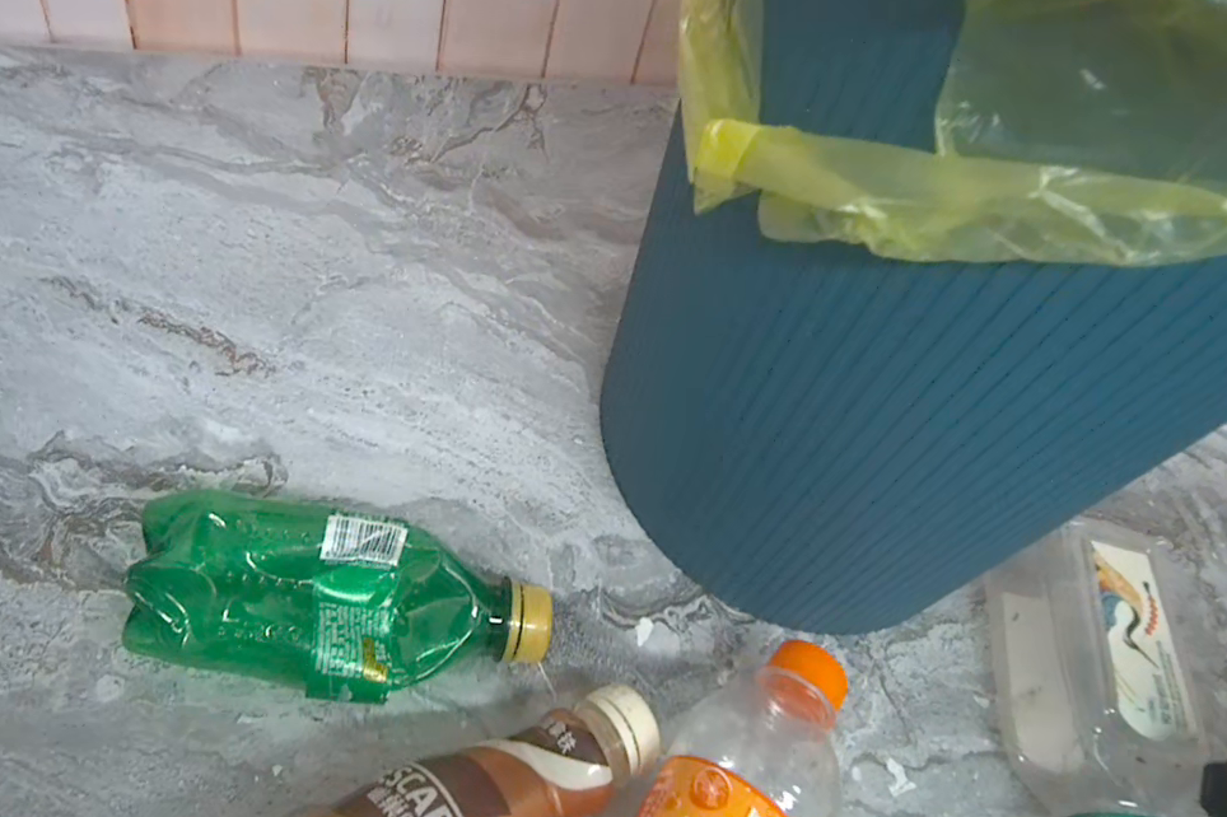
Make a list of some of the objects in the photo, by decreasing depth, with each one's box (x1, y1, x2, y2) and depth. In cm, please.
1. clear bottle orange cap: [768, 639, 849, 711], 33.4 cm
2. green plastic bottle: [123, 490, 551, 702], 32.2 cm

